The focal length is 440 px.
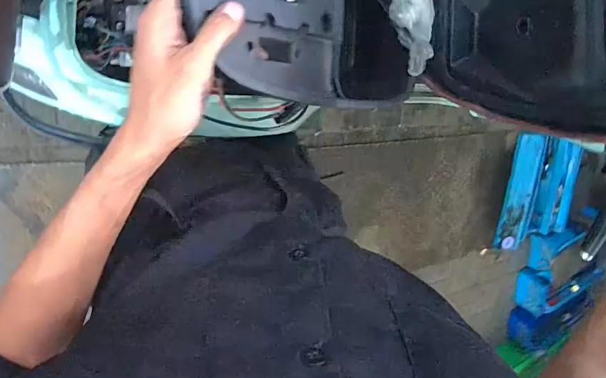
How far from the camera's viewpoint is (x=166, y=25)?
0.905 feet

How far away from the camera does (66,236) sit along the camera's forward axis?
0.299 m

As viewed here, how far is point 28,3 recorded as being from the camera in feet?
1.705

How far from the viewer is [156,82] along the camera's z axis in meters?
0.279

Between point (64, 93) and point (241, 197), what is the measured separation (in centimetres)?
40.9

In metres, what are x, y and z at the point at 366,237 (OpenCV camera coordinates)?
(0.250, 0.195, 1.739)

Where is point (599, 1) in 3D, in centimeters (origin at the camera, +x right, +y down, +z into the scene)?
(42.2, -24.0, 47.6)

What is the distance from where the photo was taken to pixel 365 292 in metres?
0.304

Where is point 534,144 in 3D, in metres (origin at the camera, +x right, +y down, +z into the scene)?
(0.973, -0.156, 1.679)

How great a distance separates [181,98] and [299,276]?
14.6 cm

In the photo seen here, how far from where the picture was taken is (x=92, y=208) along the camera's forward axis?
0.975 feet

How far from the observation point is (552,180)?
1916 mm

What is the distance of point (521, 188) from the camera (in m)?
1.724

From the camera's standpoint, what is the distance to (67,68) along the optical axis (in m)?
0.554
